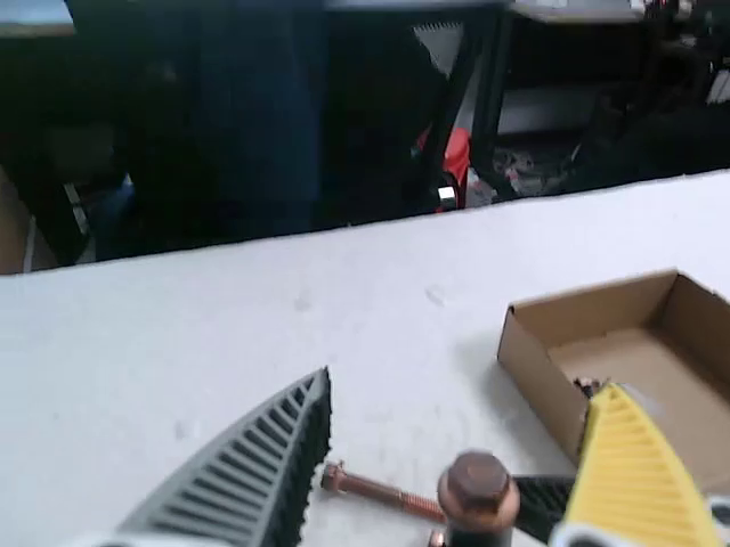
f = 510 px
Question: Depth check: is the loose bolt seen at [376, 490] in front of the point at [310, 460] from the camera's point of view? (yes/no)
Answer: No

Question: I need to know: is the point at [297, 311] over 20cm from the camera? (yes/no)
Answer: Yes

